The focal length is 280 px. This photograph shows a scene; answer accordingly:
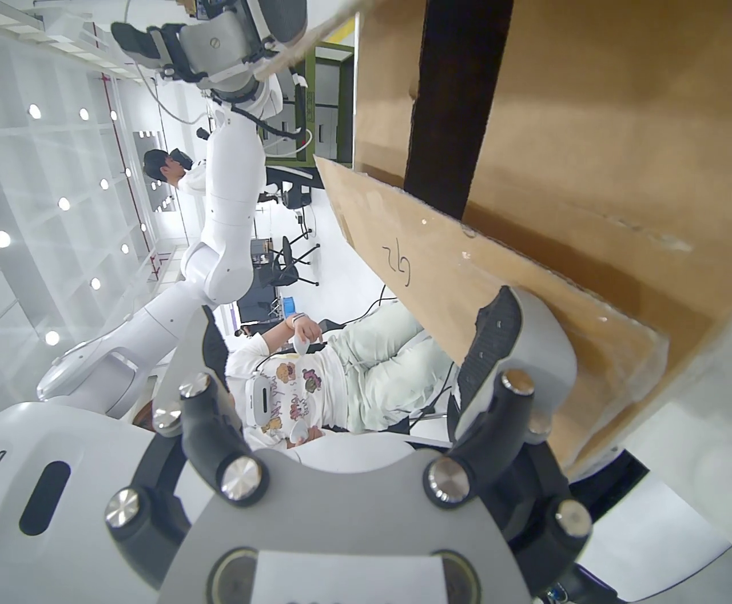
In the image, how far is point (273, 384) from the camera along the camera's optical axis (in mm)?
949

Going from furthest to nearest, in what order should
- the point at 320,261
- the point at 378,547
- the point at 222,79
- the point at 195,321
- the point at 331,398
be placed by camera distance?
the point at 320,261 → the point at 331,398 → the point at 222,79 → the point at 195,321 → the point at 378,547

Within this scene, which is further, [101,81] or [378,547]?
[101,81]

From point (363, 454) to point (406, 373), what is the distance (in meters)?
0.472

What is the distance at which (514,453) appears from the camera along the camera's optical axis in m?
0.061

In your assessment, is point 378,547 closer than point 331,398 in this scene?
Yes

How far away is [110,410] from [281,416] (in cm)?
56.8

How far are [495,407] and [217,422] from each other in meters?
0.071

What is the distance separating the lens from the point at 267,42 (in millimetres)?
217

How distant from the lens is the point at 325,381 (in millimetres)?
994

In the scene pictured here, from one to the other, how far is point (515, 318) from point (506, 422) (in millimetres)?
33

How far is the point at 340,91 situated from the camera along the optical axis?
66.33 inches

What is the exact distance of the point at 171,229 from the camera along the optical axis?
621.5 centimetres

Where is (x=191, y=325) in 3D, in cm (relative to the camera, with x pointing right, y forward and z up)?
(-6.3, 10.3, -1.3)

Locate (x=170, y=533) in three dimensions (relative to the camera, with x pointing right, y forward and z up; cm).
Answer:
(-4.2, 5.8, -5.5)

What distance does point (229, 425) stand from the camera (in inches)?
2.80

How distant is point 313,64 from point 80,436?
1.853 m

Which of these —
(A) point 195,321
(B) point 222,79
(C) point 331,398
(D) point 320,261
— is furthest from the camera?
(D) point 320,261

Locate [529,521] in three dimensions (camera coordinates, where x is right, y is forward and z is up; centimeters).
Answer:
(4.3, 6.2, -5.6)

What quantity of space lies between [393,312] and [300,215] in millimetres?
3098

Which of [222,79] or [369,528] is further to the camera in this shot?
[222,79]

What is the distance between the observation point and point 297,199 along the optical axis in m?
3.266

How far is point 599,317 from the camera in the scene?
0.246 feet
